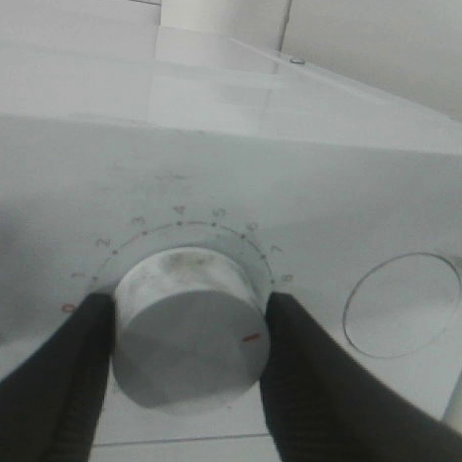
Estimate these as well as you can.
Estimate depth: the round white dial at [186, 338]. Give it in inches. 4.1
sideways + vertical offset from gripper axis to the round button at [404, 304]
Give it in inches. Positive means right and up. (2.3, 0.0)
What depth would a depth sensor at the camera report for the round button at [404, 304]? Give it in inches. 5.2
